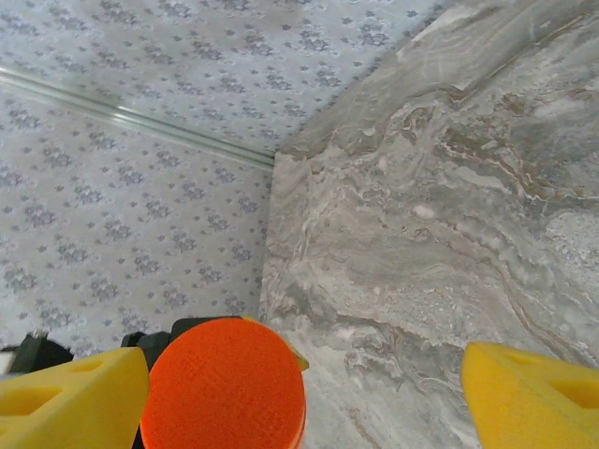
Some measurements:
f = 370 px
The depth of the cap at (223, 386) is 11.9 centimetres.
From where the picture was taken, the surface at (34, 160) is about 66.7 centimetres away.
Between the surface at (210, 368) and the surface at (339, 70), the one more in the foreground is the surface at (210, 368).
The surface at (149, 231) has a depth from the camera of 74.1 centimetres.
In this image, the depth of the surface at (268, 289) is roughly 73.8 centimetres.
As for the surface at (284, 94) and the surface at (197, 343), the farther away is the surface at (284, 94).
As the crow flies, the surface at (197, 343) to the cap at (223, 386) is 1.7 centimetres.
